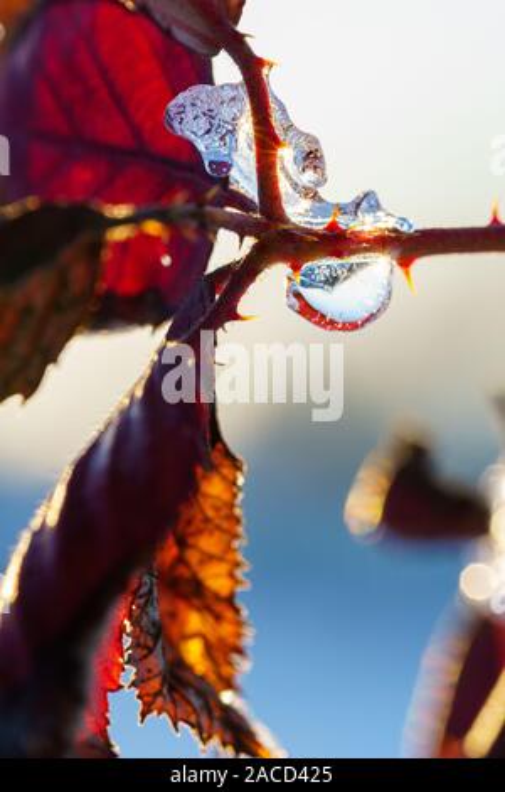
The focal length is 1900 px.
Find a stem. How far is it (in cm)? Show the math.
Location: (260, 127)
Endpoints: (241, 34), (280, 221)
Apparent span = √((280 − 241)² + (221 − 34)²) = 191 px
Physical span ≈ 1.5 cm
Depth = focal length × physical span / apparent span = 1900 × 1.5 / 191 = 14.9 cm
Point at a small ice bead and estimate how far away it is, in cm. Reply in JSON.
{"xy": [342, 290], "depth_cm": 16.9}
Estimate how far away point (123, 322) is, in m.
0.16
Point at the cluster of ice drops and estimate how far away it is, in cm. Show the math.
Location: (300, 198)
Endpoints: (199, 86), (382, 310)
Apparent span = √((382 − 199)² + (310 − 86)²) = 289 px
Physical span ≈ 2.5 cm
Depth = focal length × physical span / apparent span = 1900 × 2.5 / 289 = 16.4 cm
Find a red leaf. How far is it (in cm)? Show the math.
Location: (199, 617)
Endpoints: (202, 742), (216, 425)
Apparent span = √((216 − 202)² + (742 − 425)²) = 317 px
Physical span ≈ 2.5 cm
Depth = focal length × physical span / apparent span = 1900 × 2.5 / 317 = 15.0 cm
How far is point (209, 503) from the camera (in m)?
0.14
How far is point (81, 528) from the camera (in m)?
0.12
